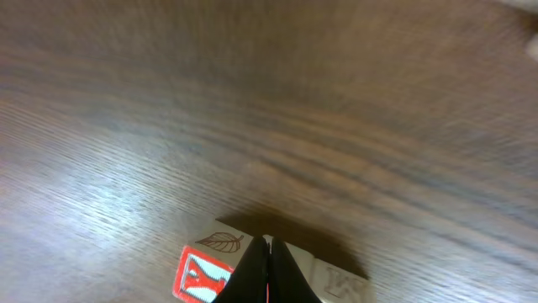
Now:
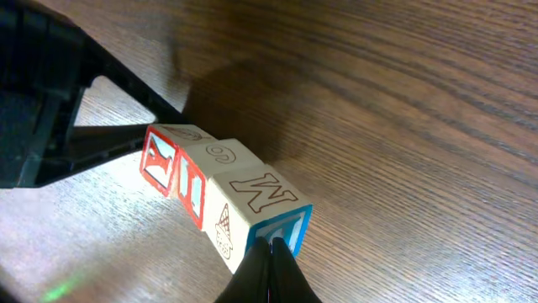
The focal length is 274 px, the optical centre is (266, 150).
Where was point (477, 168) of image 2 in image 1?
[415, 230]
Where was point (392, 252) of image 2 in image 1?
out of view
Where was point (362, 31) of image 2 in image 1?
[297, 113]
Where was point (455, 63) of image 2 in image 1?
[382, 138]
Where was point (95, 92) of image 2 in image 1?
[43, 178]
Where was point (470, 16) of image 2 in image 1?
[387, 97]
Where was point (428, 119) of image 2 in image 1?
[367, 189]
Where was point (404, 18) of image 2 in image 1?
[332, 100]
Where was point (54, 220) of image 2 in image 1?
out of view
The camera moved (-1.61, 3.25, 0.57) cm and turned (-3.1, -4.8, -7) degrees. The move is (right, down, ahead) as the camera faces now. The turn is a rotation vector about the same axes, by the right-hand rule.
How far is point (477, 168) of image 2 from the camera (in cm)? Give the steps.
Match in image 1: (415, 230)
Lens distortion: small
Corrected for the turn = (415, 230) rotated by (3.1, 4.8, 7) degrees = (433, 237)
Parallax in y = 237 - 168 = 69 px
Pixels from centre = 237 - 150 = 87 px
Depth = (focal length * move down - pixels from centre * move ahead) / parallax = (274 * 3.25 - 87 * 0.57) / 69 = (890.5 - 49.59) / 69 = 840.91 / 69 = 12.2 cm
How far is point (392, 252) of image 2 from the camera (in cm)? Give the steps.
Match in image 1: out of view, so can't triangulate
Estimated depth: about 13.9 cm
